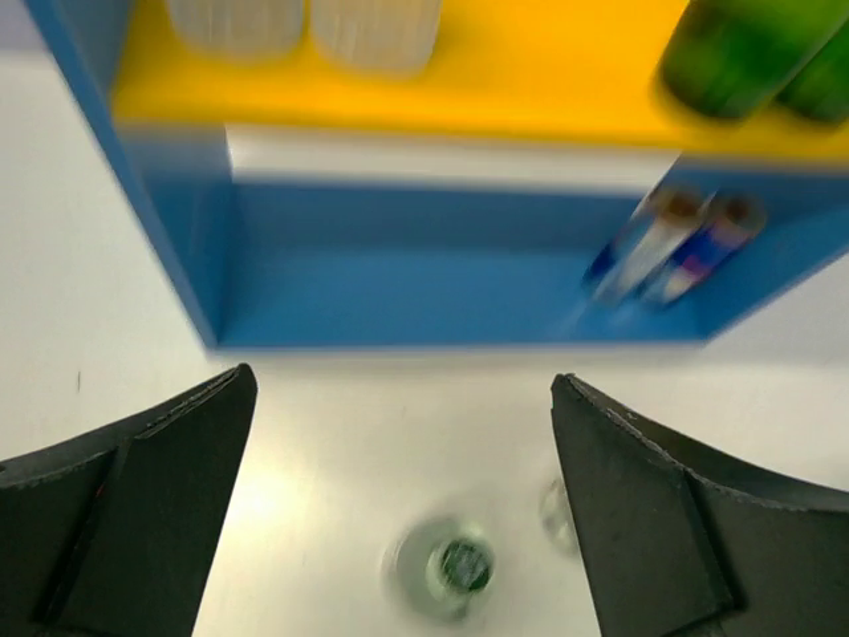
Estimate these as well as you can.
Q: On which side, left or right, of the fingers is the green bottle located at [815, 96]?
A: right
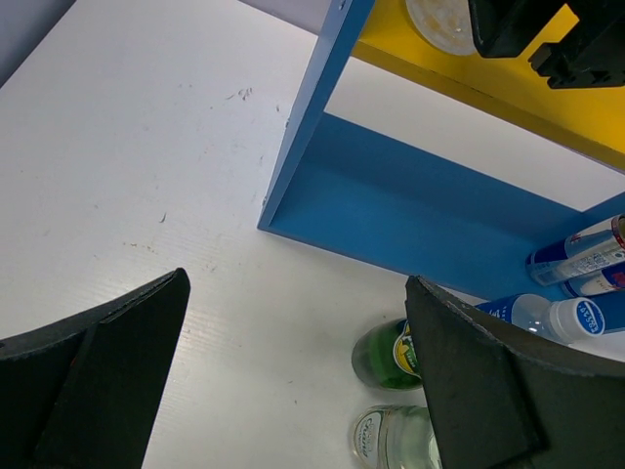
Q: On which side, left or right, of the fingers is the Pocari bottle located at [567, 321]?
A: right
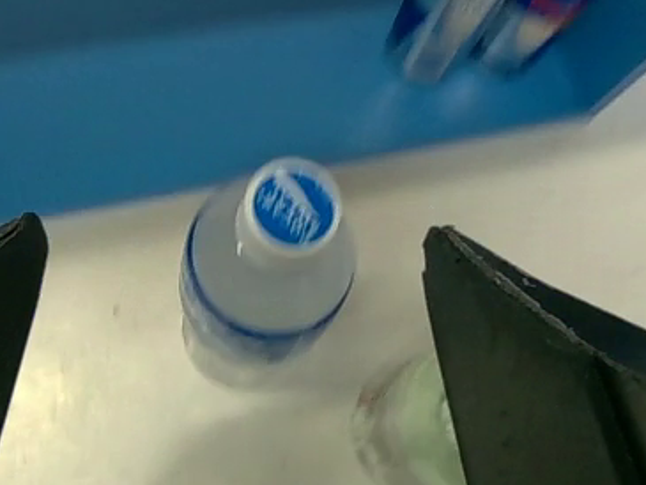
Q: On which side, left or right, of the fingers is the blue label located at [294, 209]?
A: right
